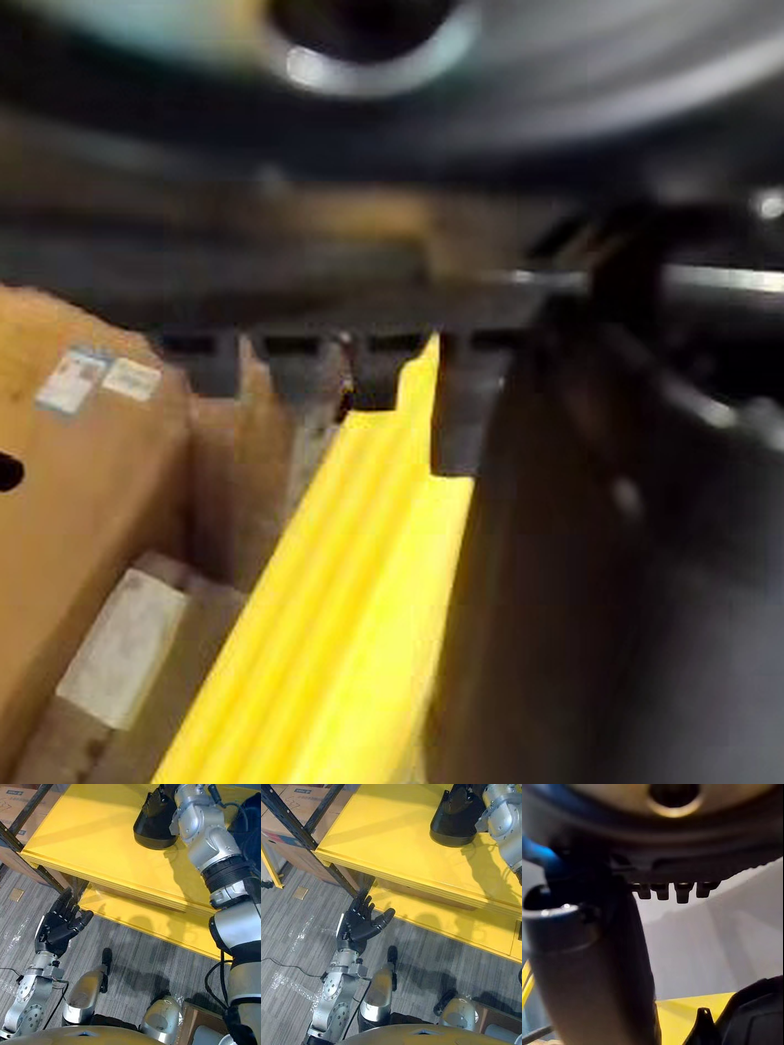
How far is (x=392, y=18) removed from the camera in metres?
0.043

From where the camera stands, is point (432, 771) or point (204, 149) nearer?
point (204, 149)

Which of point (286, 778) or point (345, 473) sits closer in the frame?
point (286, 778)

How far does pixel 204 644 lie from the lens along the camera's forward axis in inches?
15.08

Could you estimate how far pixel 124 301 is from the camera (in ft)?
0.214

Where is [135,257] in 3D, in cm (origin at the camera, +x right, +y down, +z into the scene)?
(-2.1, -1.1, 5.5)

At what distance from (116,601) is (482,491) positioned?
0.384 metres

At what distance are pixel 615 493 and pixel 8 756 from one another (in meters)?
0.422

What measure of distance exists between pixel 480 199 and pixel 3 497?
47.7cm

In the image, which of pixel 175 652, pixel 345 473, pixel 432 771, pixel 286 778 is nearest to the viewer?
pixel 432 771

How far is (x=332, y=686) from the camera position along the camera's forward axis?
0.212m

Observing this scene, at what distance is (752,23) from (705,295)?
0.016 m

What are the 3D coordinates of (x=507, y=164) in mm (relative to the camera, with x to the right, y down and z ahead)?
(7, -15, 47)

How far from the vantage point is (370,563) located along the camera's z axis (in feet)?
0.761

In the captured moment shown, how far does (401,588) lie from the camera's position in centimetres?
23.3

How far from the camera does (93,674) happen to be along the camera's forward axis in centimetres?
35.6

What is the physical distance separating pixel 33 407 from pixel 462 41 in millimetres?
500

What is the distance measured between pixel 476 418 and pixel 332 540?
148 millimetres

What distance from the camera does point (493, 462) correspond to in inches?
2.41

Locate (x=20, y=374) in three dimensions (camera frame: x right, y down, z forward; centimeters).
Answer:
(-28.3, -1.3, 48.4)

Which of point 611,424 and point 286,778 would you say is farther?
point 286,778

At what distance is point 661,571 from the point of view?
0.142 feet

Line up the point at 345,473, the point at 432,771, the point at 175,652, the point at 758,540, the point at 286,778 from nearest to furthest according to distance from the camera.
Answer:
the point at 758,540 → the point at 432,771 → the point at 286,778 → the point at 345,473 → the point at 175,652
